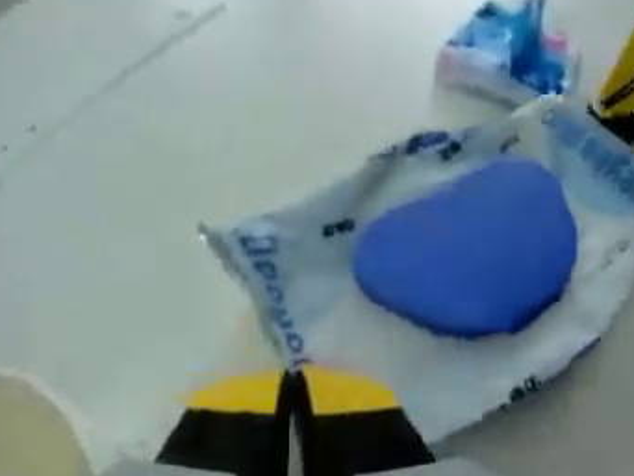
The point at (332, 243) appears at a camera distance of 166 mm.
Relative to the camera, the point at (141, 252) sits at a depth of 202 mm.
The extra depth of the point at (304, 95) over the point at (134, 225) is 48 mm.
